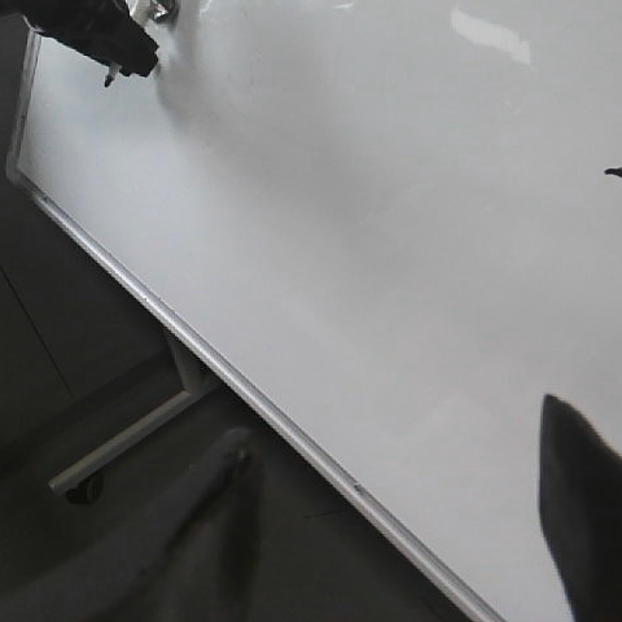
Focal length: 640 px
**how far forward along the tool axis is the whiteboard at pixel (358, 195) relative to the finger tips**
35.1 centimeters

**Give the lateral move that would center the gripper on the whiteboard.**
3.0 centimeters left

